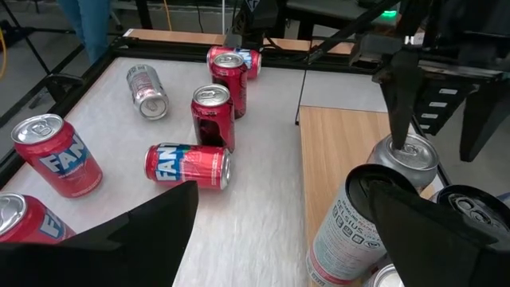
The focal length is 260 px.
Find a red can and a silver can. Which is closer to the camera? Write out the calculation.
Red can: pixel (30, 224), depth ≈ 24.9 cm
Silver can: pixel (149, 95), depth ≈ 47.8 cm
Comparison: 24.9 < 47.8
Closer: red can
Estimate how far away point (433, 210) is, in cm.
7.6
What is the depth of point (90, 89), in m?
0.573
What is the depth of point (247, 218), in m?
0.386
